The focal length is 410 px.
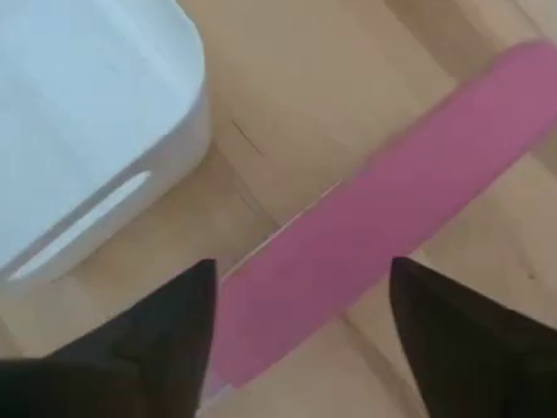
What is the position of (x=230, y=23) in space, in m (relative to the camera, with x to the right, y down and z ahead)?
(-0.024, -0.091, 0.199)

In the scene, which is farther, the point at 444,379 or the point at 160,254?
the point at 160,254

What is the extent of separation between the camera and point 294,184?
0.195 metres

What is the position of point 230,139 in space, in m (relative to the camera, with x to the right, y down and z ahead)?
(-0.023, -0.034, 0.196)

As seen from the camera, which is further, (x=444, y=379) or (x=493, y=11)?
(x=493, y=11)

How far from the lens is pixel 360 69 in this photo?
199 millimetres

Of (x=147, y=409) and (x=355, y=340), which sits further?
(x=355, y=340)

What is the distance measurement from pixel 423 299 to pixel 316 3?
166 mm

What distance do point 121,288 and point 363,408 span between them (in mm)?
125

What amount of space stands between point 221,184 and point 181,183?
1.9 cm

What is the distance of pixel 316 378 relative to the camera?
189 millimetres

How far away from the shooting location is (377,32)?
20.0 centimetres

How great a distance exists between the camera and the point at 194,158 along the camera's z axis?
0.594ft

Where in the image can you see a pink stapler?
(397, 203)

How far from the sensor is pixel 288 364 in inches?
7.46

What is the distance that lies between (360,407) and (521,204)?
122 millimetres

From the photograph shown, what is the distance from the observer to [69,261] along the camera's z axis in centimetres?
17.0

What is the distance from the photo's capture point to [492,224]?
195 millimetres
